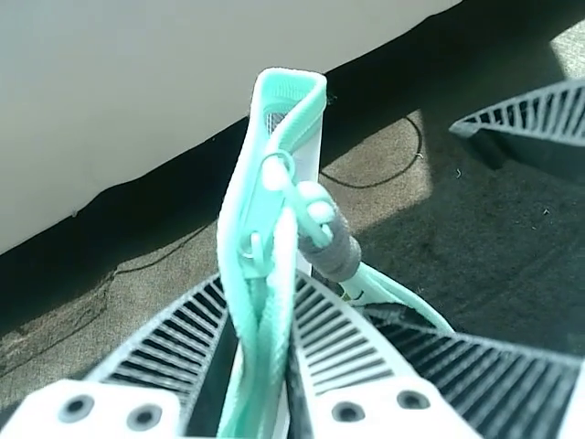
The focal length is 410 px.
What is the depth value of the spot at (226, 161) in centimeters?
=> 33.7 cm
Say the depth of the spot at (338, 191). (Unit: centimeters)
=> 29.8 cm
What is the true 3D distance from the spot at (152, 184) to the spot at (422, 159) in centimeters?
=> 21.4 cm
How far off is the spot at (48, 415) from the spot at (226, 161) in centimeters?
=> 27.8 cm
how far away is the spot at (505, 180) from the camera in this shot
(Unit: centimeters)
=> 27.9 cm
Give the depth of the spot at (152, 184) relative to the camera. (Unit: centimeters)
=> 34.5 cm
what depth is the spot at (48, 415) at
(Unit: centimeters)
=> 6.9 cm
